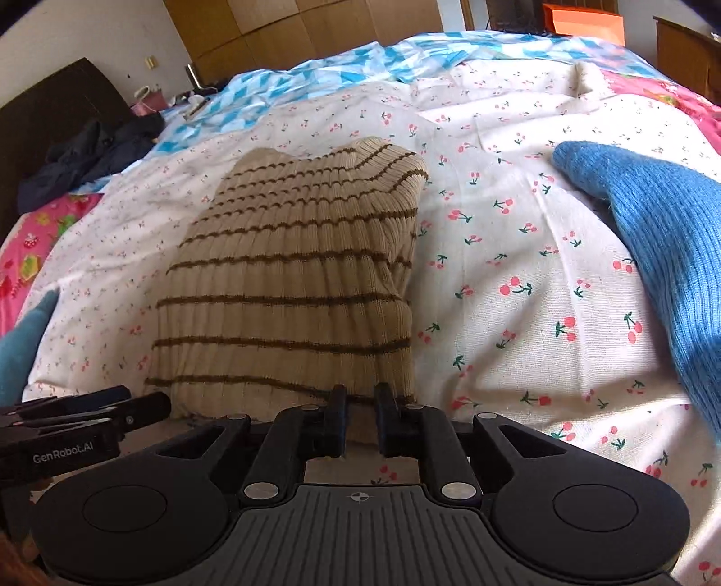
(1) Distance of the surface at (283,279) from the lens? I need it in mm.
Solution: about 190 mm
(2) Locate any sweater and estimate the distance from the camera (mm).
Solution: (293,280), 188 mm
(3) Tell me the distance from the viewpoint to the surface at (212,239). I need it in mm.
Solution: about 221 mm
